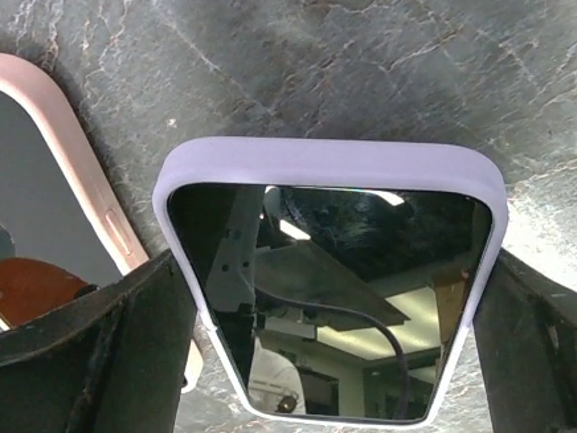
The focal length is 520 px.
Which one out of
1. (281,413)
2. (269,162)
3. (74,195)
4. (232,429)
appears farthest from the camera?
(232,429)

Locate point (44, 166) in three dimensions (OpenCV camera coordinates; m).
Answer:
(-0.065, -0.014, 0.145)

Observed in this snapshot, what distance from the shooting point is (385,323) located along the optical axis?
14.5 cm

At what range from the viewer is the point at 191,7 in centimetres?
11.4

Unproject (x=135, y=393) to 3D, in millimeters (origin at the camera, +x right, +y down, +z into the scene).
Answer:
(-28, 33, 102)

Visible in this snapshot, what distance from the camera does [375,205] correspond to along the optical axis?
4.23 inches

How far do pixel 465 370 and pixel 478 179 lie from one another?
118 millimetres

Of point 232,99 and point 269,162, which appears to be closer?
point 269,162

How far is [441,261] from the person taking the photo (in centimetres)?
11.8

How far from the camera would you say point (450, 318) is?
13.7 cm

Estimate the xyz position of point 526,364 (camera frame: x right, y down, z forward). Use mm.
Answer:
(45, 28, 96)

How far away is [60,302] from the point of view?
0.20 meters

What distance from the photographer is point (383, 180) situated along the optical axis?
3.93 inches

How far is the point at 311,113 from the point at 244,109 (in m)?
0.02

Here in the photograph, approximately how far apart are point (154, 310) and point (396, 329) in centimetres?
6.9

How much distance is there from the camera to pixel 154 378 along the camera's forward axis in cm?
11.2

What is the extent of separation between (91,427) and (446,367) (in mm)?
109

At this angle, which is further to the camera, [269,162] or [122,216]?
[122,216]

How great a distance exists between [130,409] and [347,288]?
0.189ft

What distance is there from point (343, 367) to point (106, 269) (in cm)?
8.3

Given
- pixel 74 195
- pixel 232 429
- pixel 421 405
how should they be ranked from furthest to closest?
pixel 232 429, pixel 421 405, pixel 74 195

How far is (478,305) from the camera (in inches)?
5.04

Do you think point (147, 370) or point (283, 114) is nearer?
point (147, 370)
